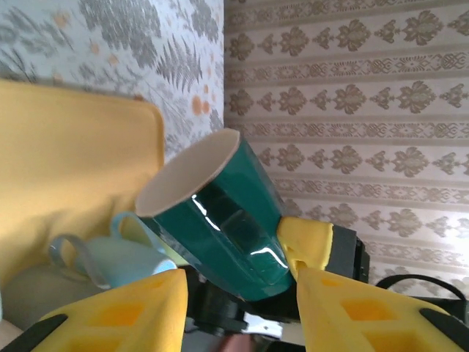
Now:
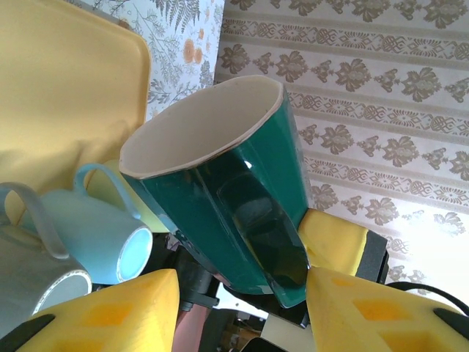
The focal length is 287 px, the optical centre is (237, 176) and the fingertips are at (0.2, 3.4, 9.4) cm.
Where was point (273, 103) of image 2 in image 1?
[233, 146]
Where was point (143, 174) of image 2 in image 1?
[154, 212]
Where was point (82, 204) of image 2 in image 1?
[118, 246]
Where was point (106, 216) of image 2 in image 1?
[137, 253]
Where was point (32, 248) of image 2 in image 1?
[82, 283]
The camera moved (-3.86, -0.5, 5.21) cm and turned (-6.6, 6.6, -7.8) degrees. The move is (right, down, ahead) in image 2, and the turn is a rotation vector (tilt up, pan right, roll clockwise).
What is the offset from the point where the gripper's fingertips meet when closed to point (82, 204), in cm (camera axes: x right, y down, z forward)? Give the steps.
In image 1: (118, 246)
Lens distortion: small
Corrected for the turn = (118, 246) rotated by (6.6, -6.6, 7.8) degrees = (73, 195)
Shift in x = 73 - 82 = -9 px, too small to triangulate
Depth by eye ≈ 27.9 cm
Right of the camera ≈ -15.2 cm
Down from the camera ≈ 2.8 cm
From the fingertips = (right, down, depth) - fingertips = (-15.2, 2.8, 27.9) - (0.2, 3.4, 9.4) = (-15.4, -0.6, 18.5) cm
Between the fingers? no
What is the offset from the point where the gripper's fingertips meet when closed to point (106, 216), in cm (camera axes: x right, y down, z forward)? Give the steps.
In image 1: (137, 253)
Lens distortion: small
Corrected for the turn = (137, 253) rotated by (6.6, -6.6, 7.8) degrees = (93, 205)
Shift in x = 93 - 106 = -13 px
Pixels from centre = 93 - 237 = -144 px
Depth = (focal length · move right - pixels from centre · move ahead) / shift = (287 · (-3.86) - (-144) · 5.21) / (-13) = (-1107.82 - (-750.24)) / (-13) = -357.58 / (-13) = 27.5 cm
Right of the camera = (x - centre x) · depth / focal length = (106 - 237) · 27.5 / 287 = -12.6 cm
Down from the camera = (y - centre y) · depth / focal length = (216 - 176) · 27.5 / 287 = 3.8 cm
From the fingertips = (right, down, depth) - fingertips = (-12.6, 3.8, 27.5) - (0.2, 3.4, 9.4) = (-12.8, 0.4, 18.1) cm
Between the fingers? no
